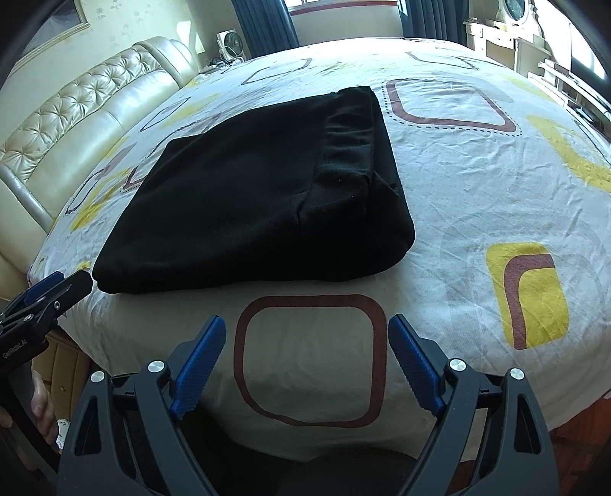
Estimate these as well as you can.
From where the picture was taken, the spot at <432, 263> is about 13.9 centimeters away.
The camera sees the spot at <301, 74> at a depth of 45.8 centimeters.
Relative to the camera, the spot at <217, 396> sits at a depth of 13.3 centimeters.
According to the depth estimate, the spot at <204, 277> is 15.3 centimeters from the camera.
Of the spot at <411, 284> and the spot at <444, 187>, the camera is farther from the spot at <444, 187>.
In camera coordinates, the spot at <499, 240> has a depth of 13.2 centimeters.
